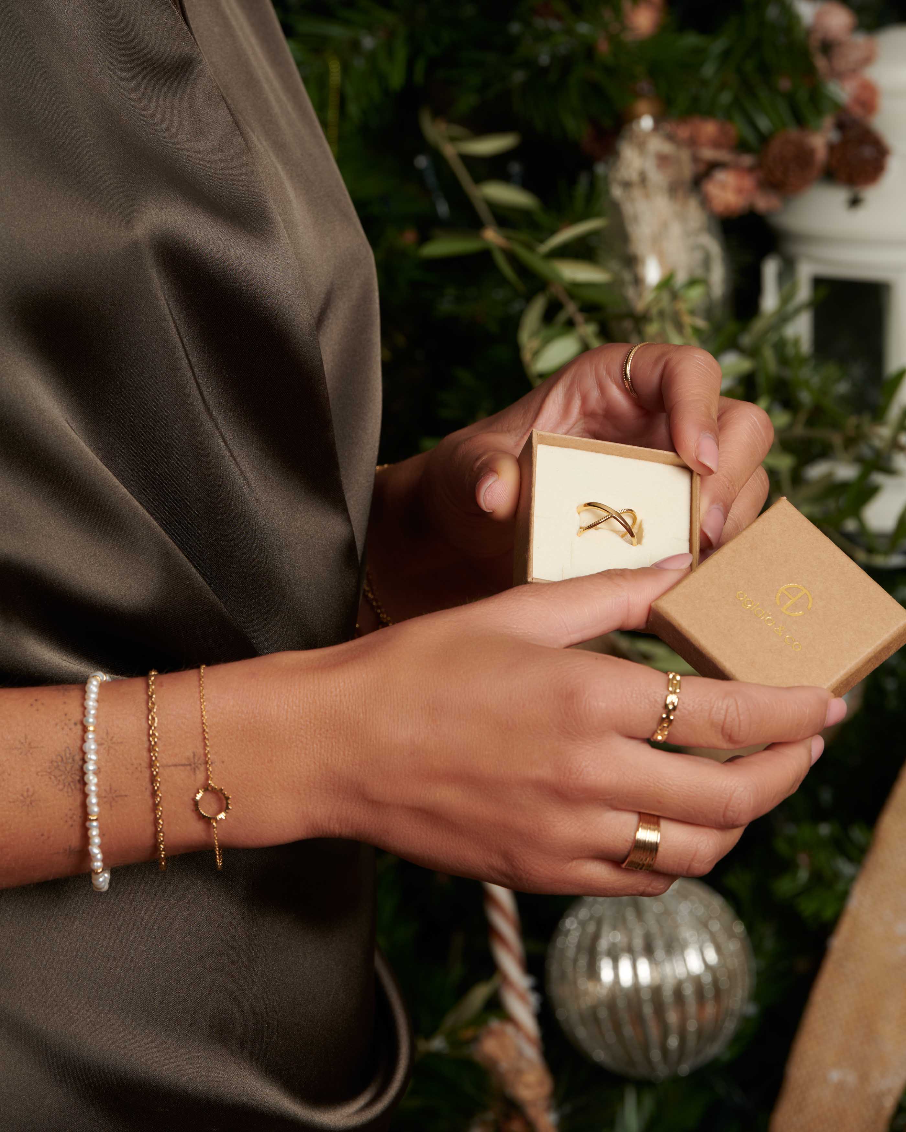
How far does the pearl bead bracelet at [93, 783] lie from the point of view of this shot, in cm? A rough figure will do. Approximately 34 cm
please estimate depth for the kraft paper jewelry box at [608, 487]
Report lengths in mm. Approximately 393 mm
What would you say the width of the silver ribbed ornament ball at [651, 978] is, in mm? Approximately 75 mm
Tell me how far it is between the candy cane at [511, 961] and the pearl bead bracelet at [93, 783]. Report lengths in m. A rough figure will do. Approximately 0.29 m
